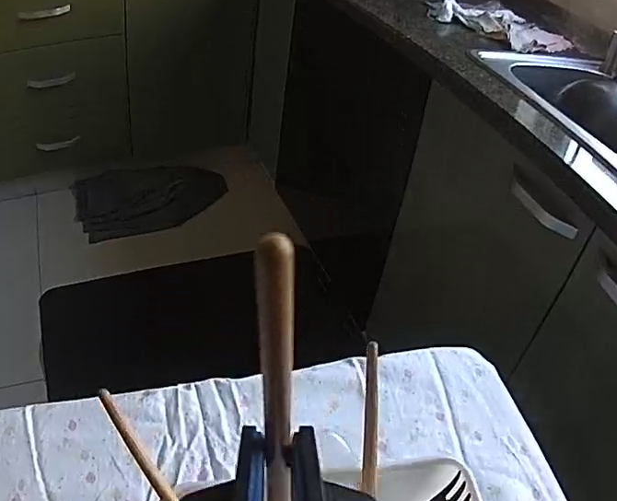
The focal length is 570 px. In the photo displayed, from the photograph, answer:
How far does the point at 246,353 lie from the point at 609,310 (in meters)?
0.94

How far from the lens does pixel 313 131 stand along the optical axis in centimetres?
143.9

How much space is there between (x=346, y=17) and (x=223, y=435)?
3.245 feet

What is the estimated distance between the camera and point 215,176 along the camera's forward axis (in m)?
1.94

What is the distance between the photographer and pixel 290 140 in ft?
5.27

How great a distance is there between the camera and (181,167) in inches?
76.62

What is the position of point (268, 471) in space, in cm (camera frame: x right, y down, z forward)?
(-0.8, 4.7, 11.4)

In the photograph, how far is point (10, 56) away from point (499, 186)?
1.38 metres

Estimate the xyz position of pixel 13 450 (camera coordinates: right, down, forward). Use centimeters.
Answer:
(-23.0, 15.3, 37.9)

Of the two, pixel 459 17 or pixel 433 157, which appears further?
pixel 459 17

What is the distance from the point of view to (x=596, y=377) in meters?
0.68

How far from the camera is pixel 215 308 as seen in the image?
4.898 feet

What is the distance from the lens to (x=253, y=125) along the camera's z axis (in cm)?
191.3

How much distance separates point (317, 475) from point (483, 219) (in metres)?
0.83

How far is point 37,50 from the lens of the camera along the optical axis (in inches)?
56.97

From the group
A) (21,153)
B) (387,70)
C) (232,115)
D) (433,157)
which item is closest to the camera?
(433,157)

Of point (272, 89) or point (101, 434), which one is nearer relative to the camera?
point (101, 434)

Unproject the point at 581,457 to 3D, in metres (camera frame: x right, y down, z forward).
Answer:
(0.398, 0.286, 0.708)

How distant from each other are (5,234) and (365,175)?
3.777ft

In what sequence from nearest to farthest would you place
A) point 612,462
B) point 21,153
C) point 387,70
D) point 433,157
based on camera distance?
point 612,462
point 433,157
point 387,70
point 21,153

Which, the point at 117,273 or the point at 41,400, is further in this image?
the point at 117,273

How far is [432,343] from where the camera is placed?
107.6 cm

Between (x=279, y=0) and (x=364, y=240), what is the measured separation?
728 millimetres
